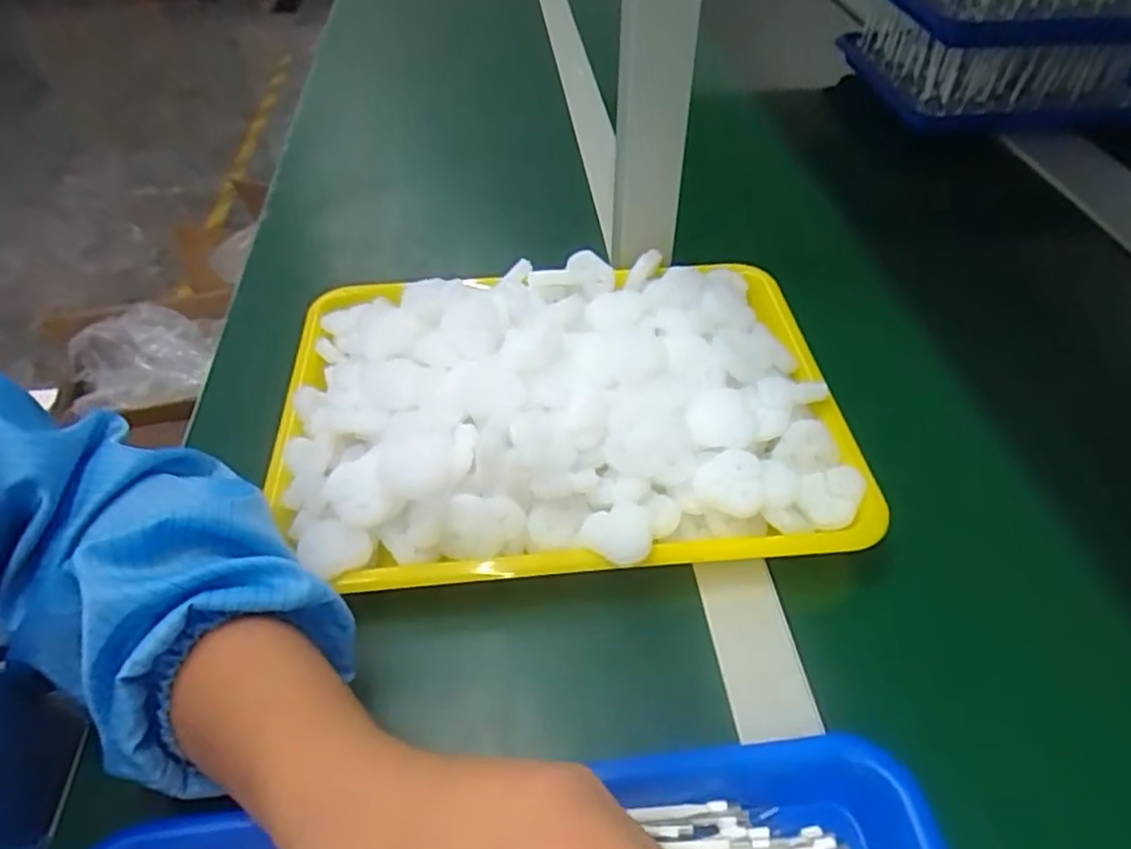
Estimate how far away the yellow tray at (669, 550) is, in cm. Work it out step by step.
Endpoints: (265, 488), (858, 441)
Physical size ≈ 35.4 cm
Apparent size = √((858 − 265)² + (488 − 441)²) = 595 px
Focal length ≈ 700 px
Distance = focal length × physical size / apparent size = 700 × 35.4 / 595 = 41.6 cm
